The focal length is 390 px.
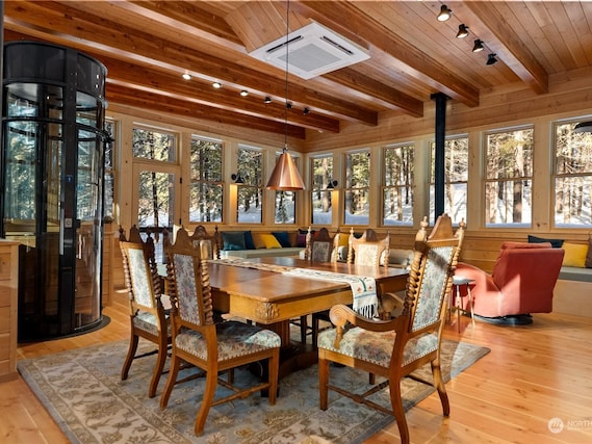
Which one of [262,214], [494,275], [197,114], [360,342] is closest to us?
[360,342]

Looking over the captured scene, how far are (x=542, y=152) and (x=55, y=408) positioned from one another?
6343 mm

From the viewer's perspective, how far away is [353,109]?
7026mm

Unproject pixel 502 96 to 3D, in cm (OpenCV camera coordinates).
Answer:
(313, -191, 600)

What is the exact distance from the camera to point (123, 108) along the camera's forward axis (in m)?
6.05

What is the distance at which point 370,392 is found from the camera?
2062mm

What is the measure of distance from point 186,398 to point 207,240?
1.87 m

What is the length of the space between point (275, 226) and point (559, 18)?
227 inches

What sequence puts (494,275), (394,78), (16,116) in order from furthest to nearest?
(394,78)
(494,275)
(16,116)

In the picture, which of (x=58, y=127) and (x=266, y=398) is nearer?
(x=266, y=398)

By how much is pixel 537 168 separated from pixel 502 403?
175 inches

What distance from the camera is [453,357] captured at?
3161 millimetres

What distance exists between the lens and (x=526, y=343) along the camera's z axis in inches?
141

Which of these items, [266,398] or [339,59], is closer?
[266,398]

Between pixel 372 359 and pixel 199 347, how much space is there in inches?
35.4

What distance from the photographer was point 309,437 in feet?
6.40

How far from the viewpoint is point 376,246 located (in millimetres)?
3532

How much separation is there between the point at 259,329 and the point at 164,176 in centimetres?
505

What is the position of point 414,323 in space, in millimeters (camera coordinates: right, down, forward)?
(582, 501, 1934)

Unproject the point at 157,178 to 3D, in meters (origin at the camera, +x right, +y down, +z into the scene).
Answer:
(-2.34, -0.74, 6.61)

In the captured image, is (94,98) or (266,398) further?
(94,98)

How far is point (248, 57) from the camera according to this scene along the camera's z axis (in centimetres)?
474

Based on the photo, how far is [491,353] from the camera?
3303 mm
